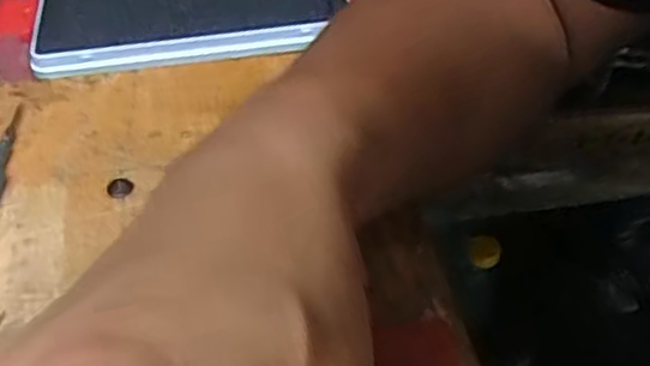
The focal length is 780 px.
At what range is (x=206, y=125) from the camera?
13.88 inches

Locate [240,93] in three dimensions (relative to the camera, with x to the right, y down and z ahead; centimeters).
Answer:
(-4.1, -4.3, 36.8)

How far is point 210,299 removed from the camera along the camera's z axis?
0.447 feet

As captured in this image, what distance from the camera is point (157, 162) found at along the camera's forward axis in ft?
1.08

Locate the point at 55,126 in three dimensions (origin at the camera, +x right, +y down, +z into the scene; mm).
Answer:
(-122, -25, 344)

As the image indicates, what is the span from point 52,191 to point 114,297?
0.639ft

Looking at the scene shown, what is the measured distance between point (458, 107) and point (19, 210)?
176 mm

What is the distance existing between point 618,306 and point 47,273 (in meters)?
0.63

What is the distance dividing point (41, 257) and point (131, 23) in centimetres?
19.2

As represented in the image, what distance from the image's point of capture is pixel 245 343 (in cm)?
13.2

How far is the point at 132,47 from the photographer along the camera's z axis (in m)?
0.41

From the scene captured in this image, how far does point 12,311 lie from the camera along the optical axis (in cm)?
27.5

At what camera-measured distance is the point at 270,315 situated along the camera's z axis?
5.42 inches

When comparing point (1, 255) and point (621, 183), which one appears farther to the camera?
point (621, 183)

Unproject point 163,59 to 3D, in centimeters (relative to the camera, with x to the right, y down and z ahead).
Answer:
(-8.8, -6.7, 41.5)

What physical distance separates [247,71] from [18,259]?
144 millimetres

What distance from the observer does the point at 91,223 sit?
0.997 feet

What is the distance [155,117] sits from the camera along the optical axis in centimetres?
35.1

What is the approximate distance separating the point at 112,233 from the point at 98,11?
197 mm
